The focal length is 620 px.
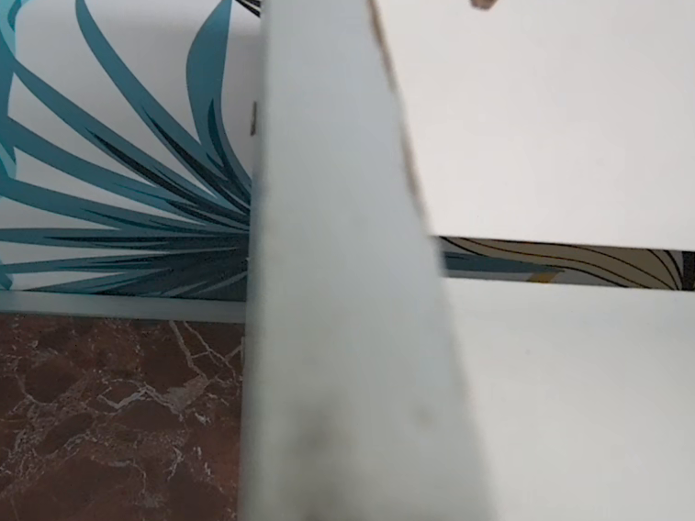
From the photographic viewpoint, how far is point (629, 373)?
183 millimetres

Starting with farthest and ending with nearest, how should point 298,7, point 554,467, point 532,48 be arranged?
point 554,467 → point 532,48 → point 298,7

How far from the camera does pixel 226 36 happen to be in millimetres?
366

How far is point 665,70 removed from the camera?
0.448 feet

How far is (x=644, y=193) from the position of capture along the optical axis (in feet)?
0.52

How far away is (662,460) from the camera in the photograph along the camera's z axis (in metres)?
0.17

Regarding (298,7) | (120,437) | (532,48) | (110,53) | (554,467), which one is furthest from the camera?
(120,437)

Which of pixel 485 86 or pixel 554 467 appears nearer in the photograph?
pixel 485 86

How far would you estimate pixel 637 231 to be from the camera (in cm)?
16.7

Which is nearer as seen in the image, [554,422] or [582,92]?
[582,92]

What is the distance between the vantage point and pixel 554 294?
199mm

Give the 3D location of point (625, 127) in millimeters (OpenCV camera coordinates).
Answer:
(60, -28, 146)

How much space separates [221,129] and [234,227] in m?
0.08

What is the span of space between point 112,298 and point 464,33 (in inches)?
16.48

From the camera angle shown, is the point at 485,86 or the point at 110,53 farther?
the point at 110,53

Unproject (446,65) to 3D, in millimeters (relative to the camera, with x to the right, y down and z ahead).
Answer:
(19, -37, 129)

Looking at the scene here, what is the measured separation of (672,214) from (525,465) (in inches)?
2.71

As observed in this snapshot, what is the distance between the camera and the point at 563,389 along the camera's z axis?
0.17 meters

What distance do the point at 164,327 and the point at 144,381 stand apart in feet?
0.16

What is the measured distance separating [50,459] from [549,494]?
343 millimetres

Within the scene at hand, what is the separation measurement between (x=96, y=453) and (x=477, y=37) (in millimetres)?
367

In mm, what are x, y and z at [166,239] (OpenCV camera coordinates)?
(-144, -15, 468)

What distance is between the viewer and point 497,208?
156 mm
